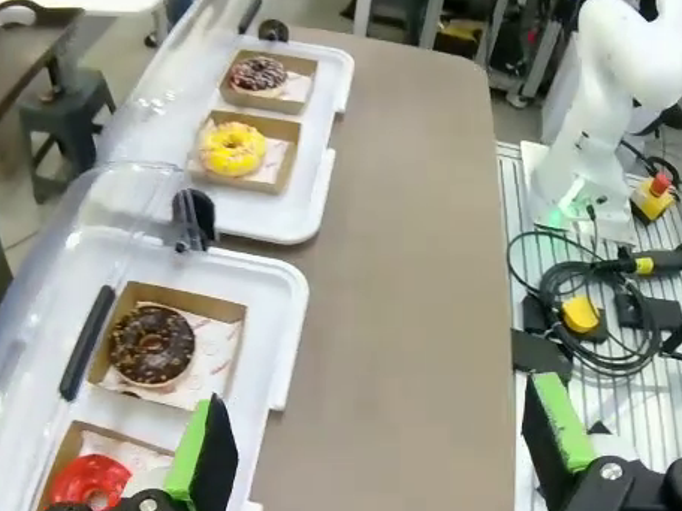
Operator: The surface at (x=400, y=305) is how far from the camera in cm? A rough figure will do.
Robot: 64 cm
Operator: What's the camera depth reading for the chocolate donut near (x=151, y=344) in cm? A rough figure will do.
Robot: 54 cm
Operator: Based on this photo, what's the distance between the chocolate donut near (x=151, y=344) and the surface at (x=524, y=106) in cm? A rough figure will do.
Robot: 243 cm
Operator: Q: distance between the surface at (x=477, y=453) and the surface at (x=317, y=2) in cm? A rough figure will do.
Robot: 310 cm
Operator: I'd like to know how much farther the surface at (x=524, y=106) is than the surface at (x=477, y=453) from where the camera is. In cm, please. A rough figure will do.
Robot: 199 cm
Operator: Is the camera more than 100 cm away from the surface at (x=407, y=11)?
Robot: Yes
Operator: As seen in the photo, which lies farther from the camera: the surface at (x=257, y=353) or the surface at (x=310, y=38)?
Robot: The surface at (x=310, y=38)
